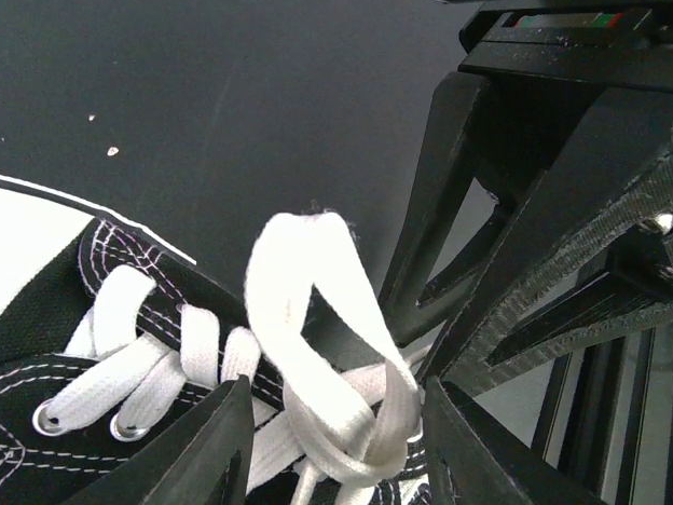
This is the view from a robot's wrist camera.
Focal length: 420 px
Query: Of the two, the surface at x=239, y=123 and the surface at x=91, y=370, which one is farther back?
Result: the surface at x=239, y=123
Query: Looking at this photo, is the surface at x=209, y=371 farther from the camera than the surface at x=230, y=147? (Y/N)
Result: N
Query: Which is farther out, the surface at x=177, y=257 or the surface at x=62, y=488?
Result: the surface at x=177, y=257
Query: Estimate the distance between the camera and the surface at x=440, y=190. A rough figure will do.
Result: 115 millimeters
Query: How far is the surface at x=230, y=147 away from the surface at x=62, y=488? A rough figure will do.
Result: 141 millimeters
